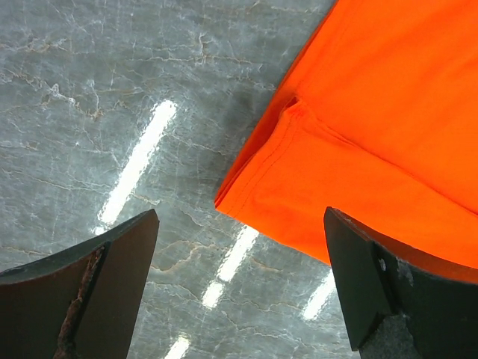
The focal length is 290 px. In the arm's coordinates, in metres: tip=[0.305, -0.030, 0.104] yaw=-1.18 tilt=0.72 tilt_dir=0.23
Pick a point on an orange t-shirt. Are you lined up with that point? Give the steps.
Orange t-shirt: pixel (366, 132)
Spot straight below the gripper: (227, 186)
Gap right in the image ≈ 0.116 m
Gap up in the image ≈ 0.040 m
Image right, in the arm's axes = (cos(yaw), sin(yaw)) = (cos(-1.18), sin(-1.18)) = (0.381, -0.925)
Image up, in the arm's axes = (-sin(yaw), cos(yaw)) = (0.925, 0.381)
Move = gap right × image right + gap up × image up = 0.116 × (0.381, -0.925) + 0.040 × (0.925, 0.381) = (0.081, -0.092) m
Target = tip + move = (0.305, -0.030) + (0.081, -0.092) = (0.386, -0.122) m
Length of the move = √(0.081² + (-0.092)²) = 0.123 m
Lined up (within 0.02 m)? 0.123 ≥ 0.02, so no
